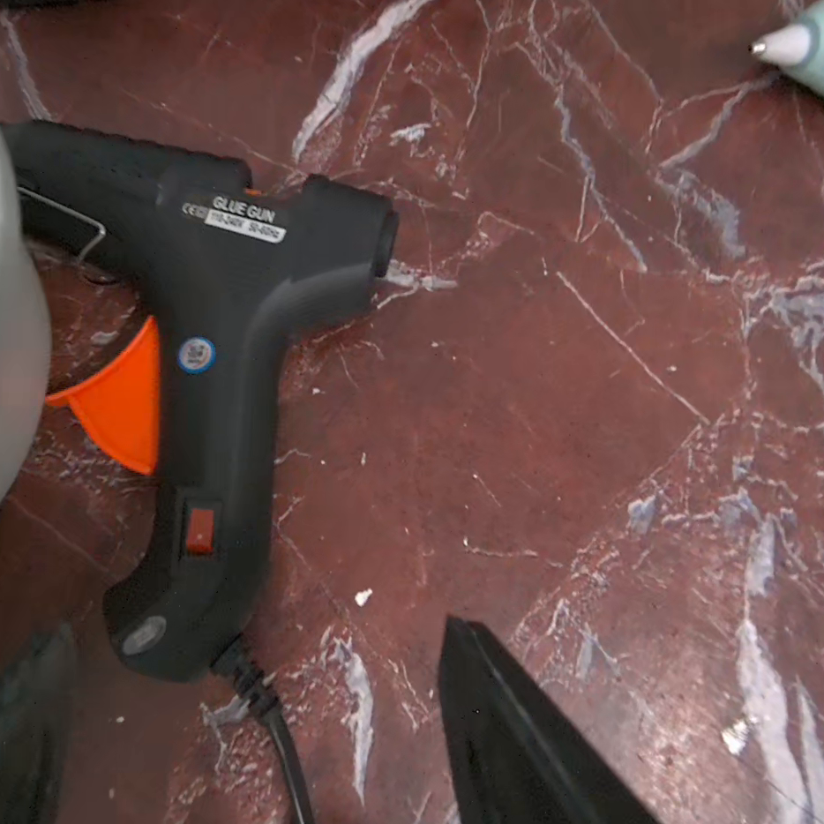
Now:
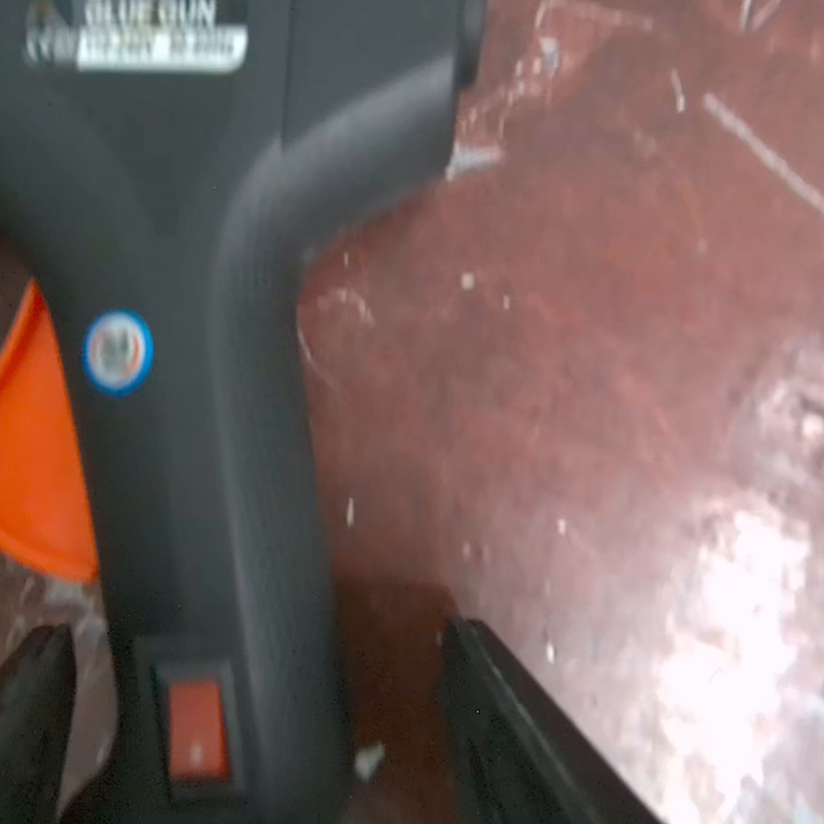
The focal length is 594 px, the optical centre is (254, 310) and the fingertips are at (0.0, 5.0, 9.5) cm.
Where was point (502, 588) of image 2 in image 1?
[442, 505]
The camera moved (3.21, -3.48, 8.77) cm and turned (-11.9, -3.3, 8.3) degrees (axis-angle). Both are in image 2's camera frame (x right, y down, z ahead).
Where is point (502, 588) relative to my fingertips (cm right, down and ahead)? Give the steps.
In image 1: (442, 505)
Lens distortion: small
Corrected for the turn = (442, 505) rotated by (11.9, 3.3, -8.3) degrees = (489, 348)
Parallax in y = 348 - 588 = -240 px
Pixels from centre = 348 - 310 = 38 px
Depth = (focal length · move down - pixels from centre · move ahead) / parallax = (594 · (-3.48) - 38 · 8.77) / (-240) = (-2067.12 - 333.26) / (-240) = -2400.38 / (-240) = 10.0 cm
Right of the camera ≈ 4.2 cm
Down from the camera ≈ 4.4 cm
From the fingertips = (right, down, depth) - fingertips = (4.2, 4.4, 10.0) - (0.0, 5.0, 9.5) = (4.2, -0.6, 0.5) cm
Is that point where the fingertips would close? maybe
